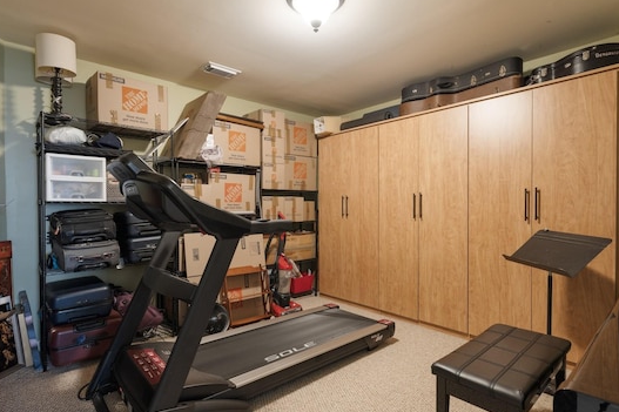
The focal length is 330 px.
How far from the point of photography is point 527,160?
256cm

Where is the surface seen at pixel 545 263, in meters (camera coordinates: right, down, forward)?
(1.34, 0.33, 1.83)

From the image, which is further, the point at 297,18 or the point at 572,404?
the point at 297,18

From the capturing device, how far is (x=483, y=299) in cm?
279

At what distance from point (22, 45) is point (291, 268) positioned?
3038 millimetres

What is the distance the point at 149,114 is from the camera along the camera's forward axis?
2.99 m

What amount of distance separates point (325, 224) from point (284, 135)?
4.02ft

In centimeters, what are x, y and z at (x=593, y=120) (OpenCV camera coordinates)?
(197, -59, 225)

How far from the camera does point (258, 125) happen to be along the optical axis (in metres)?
3.82

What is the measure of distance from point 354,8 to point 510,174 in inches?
68.9

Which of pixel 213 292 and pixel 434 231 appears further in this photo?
pixel 434 231

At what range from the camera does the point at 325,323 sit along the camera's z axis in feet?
9.39

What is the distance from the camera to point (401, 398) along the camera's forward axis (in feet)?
6.56

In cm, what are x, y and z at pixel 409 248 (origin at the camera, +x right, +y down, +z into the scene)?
(103, 44, 334)

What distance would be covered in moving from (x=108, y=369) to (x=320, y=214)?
2.85 m

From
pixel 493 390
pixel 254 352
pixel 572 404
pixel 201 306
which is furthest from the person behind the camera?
pixel 254 352

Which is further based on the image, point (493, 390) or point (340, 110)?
point (340, 110)

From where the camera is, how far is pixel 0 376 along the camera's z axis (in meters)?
2.24

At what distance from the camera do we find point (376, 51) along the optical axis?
278 centimetres

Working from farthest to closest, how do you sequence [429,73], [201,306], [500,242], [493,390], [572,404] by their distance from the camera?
[429,73]
[500,242]
[201,306]
[493,390]
[572,404]

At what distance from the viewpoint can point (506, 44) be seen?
2633 mm

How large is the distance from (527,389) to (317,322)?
1.89m

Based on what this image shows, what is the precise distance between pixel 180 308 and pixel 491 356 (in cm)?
257
